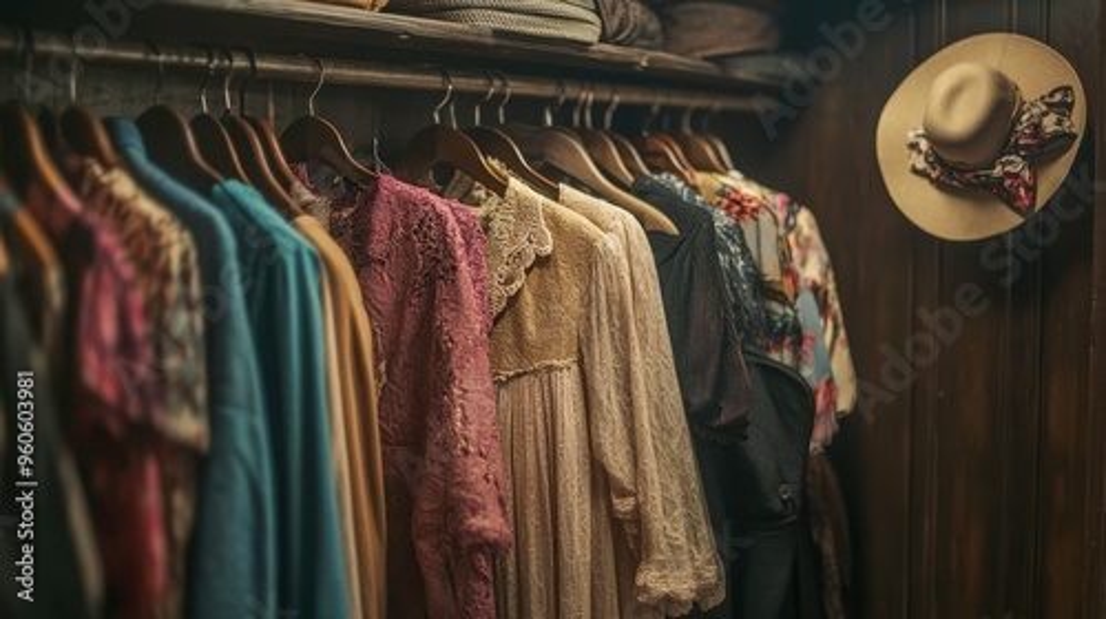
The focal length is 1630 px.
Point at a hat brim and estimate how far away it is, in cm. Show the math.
Pixel: (956, 202)
Edge pixels: (910, 219), (1042, 45)
Apparent size = sqrt((1042 - 910)^2 + (219 - 45)^2) = 218 px
True size: about 37.9 cm
Distance = focal length * true size / apparent size = 1630 * 37.9 / 218 = 283.4 cm
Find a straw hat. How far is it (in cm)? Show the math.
Pixel: (981, 135)
Edge pixels: (903, 211), (1060, 56)
Apparent size = sqrt((1060 - 903)^2 + (211 - 56)^2) = 221 px
True size: about 37.5 cm
Distance = focal length * true size / apparent size = 1630 * 37.5 / 221 = 276.6 cm
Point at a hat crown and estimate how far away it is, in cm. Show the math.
Pixel: (969, 113)
Edge pixels: (958, 164), (983, 65)
Apparent size = sqrt((983 - 958)^2 + (164 - 65)^2) = 102 px
True size: about 17.2 cm
Distance = focal length * true size / apparent size = 1630 * 17.2 / 102 = 274.9 cm
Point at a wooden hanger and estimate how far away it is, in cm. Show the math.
Pixel: (589, 175)
Edge pixels: (529, 135), (677, 233)
Apparent size = sqrt((677 - 529)^2 + (233 - 135)^2) = 178 px
True size: about 28.7 cm
Distance = focal length * true size / apparent size = 1630 * 28.7 / 178 = 262.8 cm
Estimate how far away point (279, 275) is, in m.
2.063
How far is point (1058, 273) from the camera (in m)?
2.844
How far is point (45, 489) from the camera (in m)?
1.891
